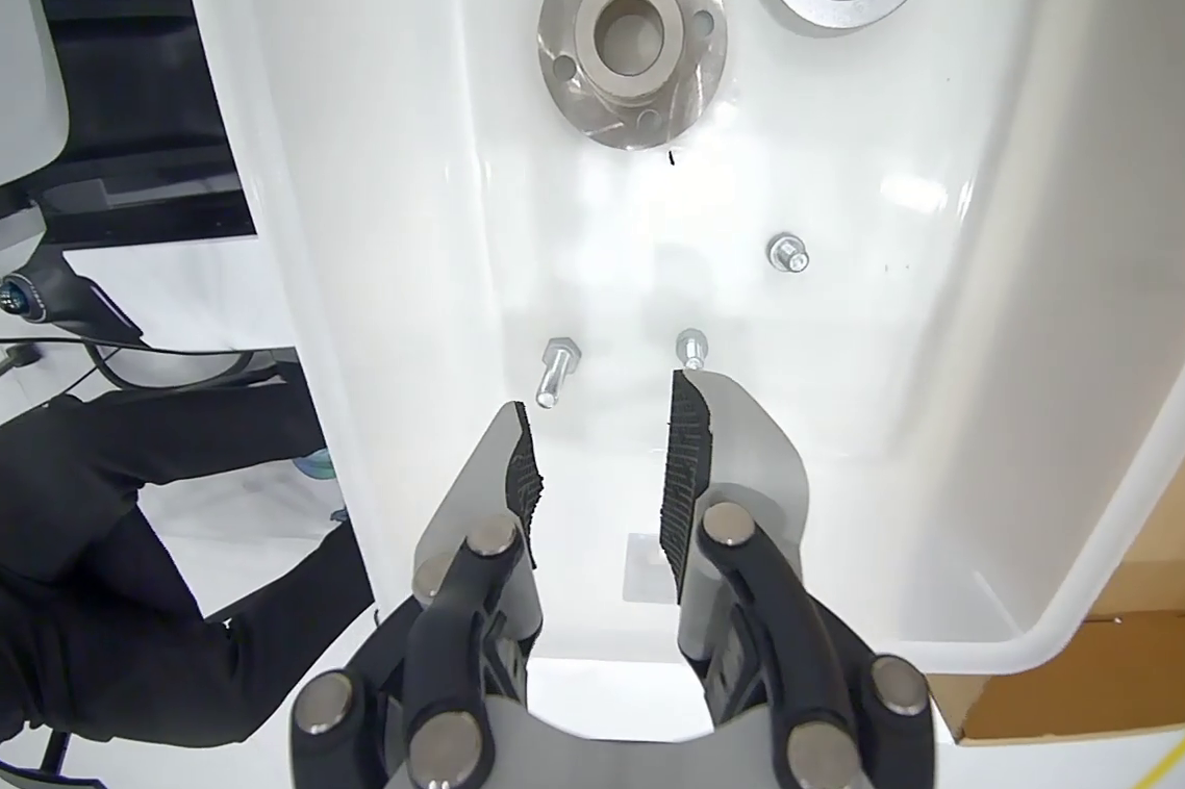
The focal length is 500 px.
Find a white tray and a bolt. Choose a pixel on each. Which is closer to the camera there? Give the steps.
White tray: pixel (1091, 562), depth ≈ 12.3 cm
Bolt: pixel (552, 370), depth ≈ 20.4 cm
Depths: 12.3 < 20.4
Answer: white tray
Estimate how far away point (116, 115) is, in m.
0.46
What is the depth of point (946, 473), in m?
0.21
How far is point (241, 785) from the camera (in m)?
1.85
